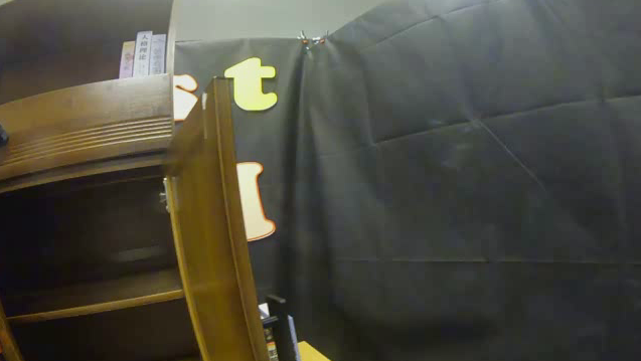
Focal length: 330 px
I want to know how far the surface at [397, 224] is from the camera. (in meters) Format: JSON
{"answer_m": 0.867}
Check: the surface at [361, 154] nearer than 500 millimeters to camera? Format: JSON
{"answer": false}
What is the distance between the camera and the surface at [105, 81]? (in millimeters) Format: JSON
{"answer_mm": 413}
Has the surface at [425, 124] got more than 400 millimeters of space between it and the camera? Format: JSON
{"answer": true}
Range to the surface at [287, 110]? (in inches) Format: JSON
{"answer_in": 50.4}
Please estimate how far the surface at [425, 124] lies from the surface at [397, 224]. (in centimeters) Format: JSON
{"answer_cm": 32.4}
